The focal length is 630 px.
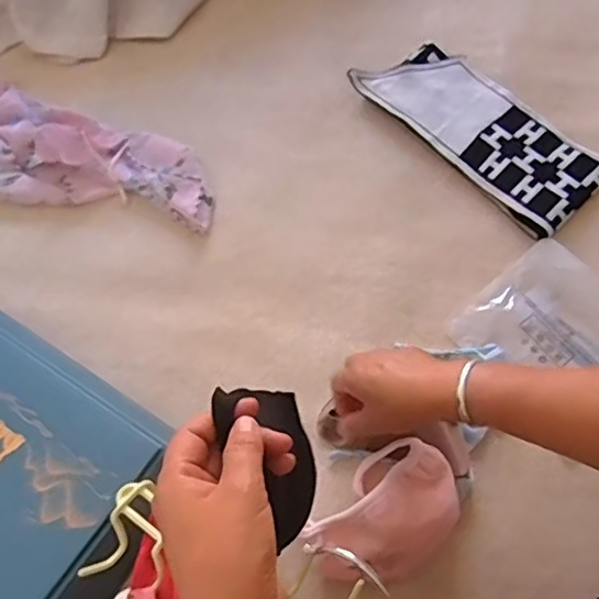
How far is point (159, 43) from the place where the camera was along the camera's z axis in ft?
2.756

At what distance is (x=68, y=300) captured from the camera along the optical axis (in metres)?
0.692

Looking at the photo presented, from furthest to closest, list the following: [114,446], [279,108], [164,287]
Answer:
[279,108], [164,287], [114,446]

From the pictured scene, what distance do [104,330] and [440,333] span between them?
34.2 centimetres

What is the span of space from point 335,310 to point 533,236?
0.752ft

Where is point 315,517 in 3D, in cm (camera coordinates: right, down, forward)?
(1.5, 19.3, 55.7)

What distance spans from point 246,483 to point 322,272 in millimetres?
382

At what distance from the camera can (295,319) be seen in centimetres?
65.7

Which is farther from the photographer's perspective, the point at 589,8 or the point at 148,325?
the point at 589,8

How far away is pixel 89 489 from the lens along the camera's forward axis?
1.587 ft

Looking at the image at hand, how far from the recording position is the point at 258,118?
78.9cm

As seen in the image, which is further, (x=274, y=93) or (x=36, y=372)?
(x=274, y=93)

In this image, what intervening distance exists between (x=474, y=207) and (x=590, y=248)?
5.23 inches

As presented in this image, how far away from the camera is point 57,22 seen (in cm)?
86.8

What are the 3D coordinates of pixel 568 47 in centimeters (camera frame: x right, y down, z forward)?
(34.0, -31.7, 78.6)

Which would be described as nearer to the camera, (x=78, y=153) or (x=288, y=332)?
(x=288, y=332)

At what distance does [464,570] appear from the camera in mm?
539

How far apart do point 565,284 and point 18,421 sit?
1.716 feet

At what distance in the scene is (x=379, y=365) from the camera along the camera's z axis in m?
0.514

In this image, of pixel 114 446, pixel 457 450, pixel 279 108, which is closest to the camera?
pixel 114 446

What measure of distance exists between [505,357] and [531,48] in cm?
41.2

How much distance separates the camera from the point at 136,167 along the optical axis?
2.453 feet

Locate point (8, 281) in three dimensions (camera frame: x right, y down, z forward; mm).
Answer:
(-307, -18, 702)
